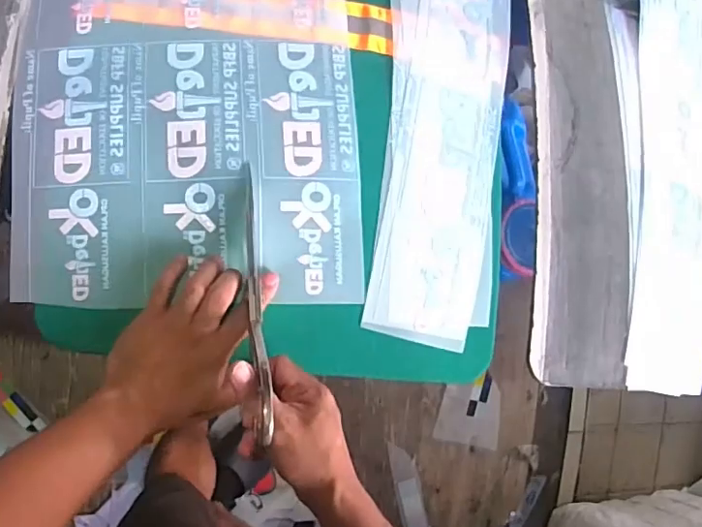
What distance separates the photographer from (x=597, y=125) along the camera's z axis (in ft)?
1.962

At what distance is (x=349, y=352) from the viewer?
50.9cm

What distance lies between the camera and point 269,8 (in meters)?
0.510

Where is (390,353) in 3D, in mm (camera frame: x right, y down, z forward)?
(36, 78, 518)

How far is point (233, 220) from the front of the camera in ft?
1.601

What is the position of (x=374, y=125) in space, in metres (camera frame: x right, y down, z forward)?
(0.023, -0.123, 0.528)

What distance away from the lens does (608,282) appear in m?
0.585

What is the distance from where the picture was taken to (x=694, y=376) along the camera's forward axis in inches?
24.01

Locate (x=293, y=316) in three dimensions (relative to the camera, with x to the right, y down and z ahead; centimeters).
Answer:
(-4.8, 4.4, 49.7)

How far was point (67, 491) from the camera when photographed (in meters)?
0.344

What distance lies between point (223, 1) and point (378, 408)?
102.5 cm

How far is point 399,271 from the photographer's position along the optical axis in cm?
51.7

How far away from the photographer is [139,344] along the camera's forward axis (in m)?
0.441

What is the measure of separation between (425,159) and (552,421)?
3.811 feet
